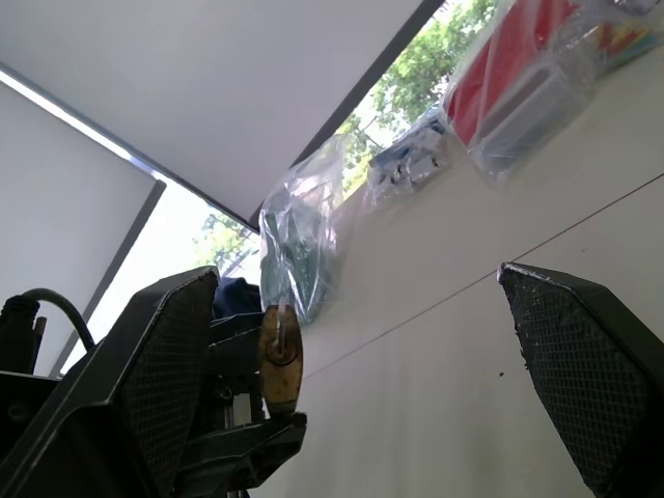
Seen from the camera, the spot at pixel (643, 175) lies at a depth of 253 mm.
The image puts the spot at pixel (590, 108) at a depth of 327 mm.
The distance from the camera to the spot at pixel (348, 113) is 830 mm.
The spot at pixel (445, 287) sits 365 mm from the camera.
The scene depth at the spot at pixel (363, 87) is 788 mm.
